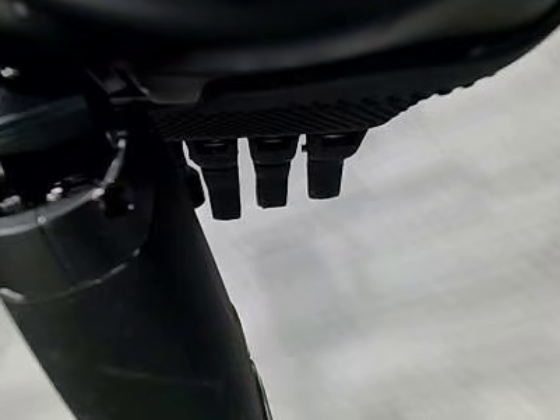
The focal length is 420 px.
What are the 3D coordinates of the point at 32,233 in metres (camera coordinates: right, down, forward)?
(-0.036, 0.003, 0.058)

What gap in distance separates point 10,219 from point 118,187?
0.016 m

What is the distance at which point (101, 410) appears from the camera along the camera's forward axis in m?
0.078

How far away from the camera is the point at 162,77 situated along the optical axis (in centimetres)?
6.0

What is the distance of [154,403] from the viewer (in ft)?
0.263

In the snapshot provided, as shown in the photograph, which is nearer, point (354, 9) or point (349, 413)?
point (354, 9)

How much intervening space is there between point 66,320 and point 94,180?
25 mm

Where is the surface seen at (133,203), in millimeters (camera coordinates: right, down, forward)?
(-24, -1, 66)

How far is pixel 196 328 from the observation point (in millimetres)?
80

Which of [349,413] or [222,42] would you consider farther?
[349,413]

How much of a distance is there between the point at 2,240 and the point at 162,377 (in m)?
0.039

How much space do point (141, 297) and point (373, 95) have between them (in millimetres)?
52

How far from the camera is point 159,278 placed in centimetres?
7.3

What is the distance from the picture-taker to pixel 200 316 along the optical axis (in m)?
0.081

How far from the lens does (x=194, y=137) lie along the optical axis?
8.3 centimetres

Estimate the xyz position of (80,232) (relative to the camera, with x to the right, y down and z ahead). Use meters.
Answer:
(-0.031, 0.003, 0.061)

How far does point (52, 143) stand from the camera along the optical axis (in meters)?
0.061

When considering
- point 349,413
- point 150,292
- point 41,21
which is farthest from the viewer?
point 349,413

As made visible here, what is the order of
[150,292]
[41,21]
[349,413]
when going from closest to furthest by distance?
[41,21], [150,292], [349,413]

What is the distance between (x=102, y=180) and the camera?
0.207 ft

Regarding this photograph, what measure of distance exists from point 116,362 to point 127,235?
0.083 ft

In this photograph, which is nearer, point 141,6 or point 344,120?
point 141,6
